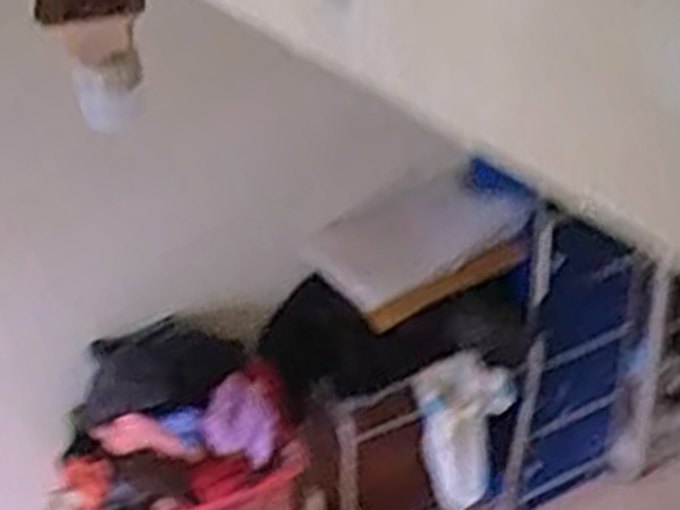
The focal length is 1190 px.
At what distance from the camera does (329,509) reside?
285.2 centimetres

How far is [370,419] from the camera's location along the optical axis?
293.6 cm

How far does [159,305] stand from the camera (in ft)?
9.03

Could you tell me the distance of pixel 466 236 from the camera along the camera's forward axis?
2.90 m

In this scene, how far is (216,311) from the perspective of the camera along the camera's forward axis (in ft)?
8.94

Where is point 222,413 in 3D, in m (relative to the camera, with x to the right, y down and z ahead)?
(-0.260, 0.348, 2.585)

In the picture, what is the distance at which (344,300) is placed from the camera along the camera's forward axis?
2.87m

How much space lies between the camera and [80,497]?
2.60 m

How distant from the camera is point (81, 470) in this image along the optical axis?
102.16 inches

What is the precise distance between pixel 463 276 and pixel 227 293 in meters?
0.57

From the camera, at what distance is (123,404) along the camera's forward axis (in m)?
2.61

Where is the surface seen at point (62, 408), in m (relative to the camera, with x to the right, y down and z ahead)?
(-0.622, 0.342, 2.592)

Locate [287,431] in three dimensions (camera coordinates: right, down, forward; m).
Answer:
(-0.127, 0.415, 2.781)
